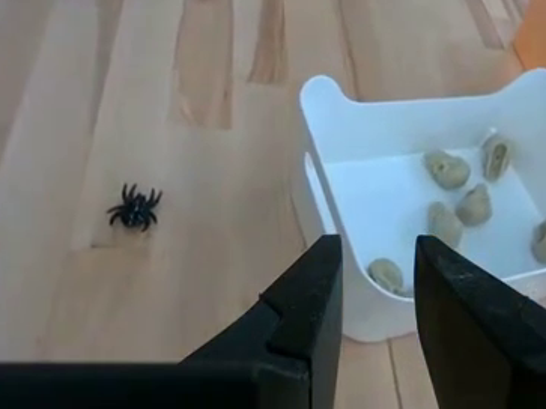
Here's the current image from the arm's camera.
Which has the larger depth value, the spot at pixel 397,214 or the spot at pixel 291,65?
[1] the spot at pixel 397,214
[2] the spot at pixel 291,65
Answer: [2] the spot at pixel 291,65
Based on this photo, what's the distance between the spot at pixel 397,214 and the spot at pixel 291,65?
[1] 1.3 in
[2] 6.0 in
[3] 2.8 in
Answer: [2] 6.0 in
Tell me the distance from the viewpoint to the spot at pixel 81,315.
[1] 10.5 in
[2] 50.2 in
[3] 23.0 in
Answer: [1] 10.5 in
